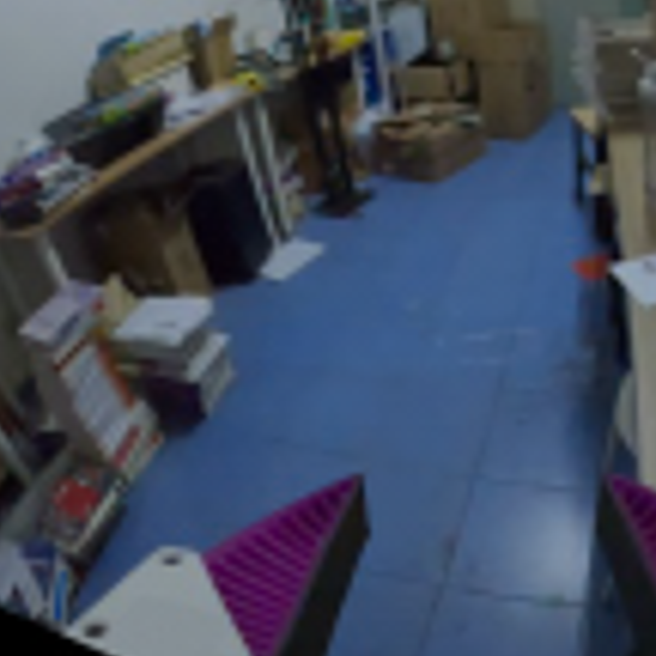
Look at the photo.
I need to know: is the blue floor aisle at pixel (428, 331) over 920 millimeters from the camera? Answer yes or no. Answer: Yes
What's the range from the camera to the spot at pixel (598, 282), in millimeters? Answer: 1695 millimeters
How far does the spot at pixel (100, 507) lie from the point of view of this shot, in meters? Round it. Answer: 1.32 meters
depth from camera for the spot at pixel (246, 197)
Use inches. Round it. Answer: 88 inches
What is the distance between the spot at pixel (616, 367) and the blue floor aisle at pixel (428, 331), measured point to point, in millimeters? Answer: 624 millimeters
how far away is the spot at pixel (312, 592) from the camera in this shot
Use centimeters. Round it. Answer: 11 centimeters
